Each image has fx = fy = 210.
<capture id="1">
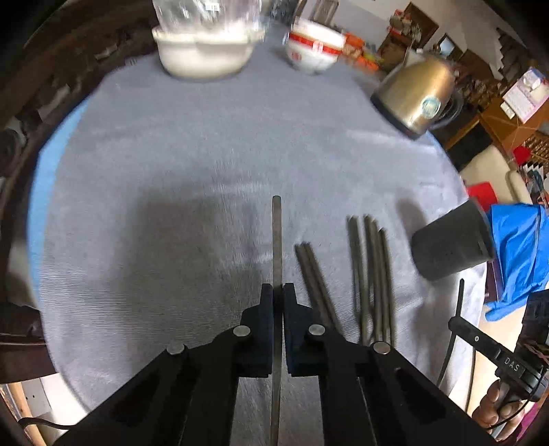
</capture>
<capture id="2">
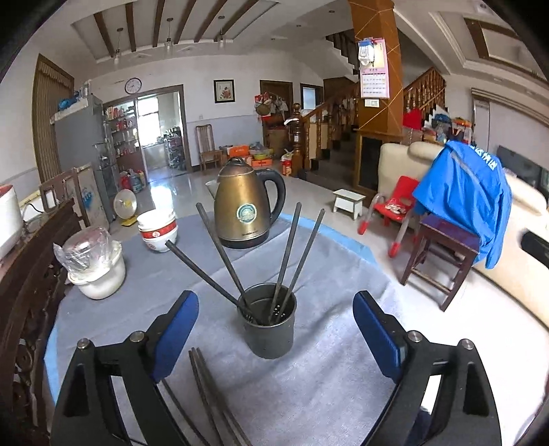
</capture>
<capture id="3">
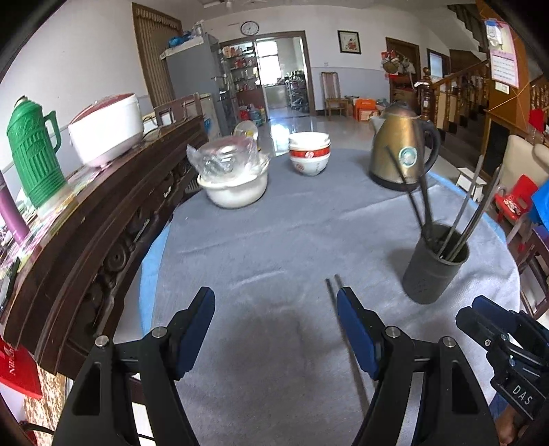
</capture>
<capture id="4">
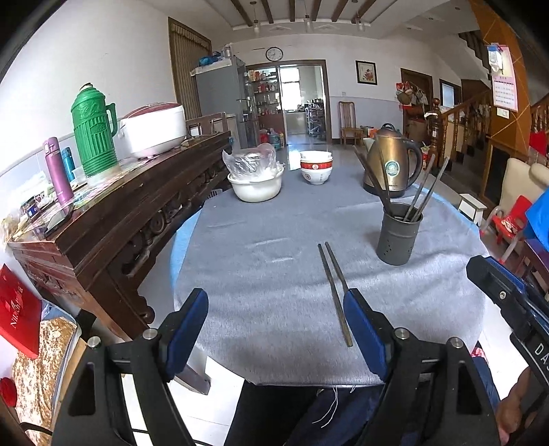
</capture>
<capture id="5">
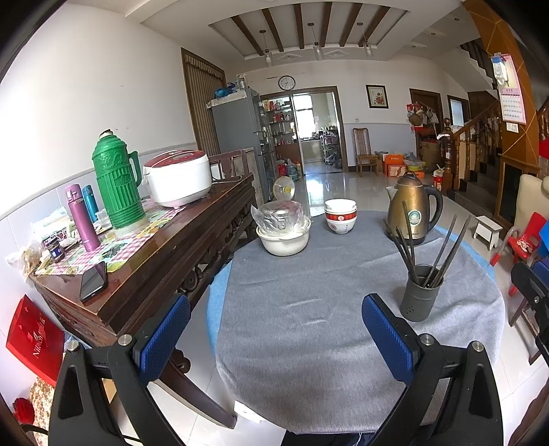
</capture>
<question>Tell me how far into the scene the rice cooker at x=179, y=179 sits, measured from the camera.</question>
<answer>62.4 centimetres</answer>
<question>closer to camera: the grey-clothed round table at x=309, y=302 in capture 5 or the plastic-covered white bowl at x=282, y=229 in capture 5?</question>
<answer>the grey-clothed round table</answer>
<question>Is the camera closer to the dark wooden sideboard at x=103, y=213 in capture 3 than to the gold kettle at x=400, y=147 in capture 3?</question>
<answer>yes</answer>
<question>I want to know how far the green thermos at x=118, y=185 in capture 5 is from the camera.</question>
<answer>47.7 centimetres</answer>
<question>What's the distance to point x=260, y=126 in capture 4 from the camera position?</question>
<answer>412.5 centimetres</answer>
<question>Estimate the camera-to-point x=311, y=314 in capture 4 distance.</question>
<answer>29.7 centimetres</answer>
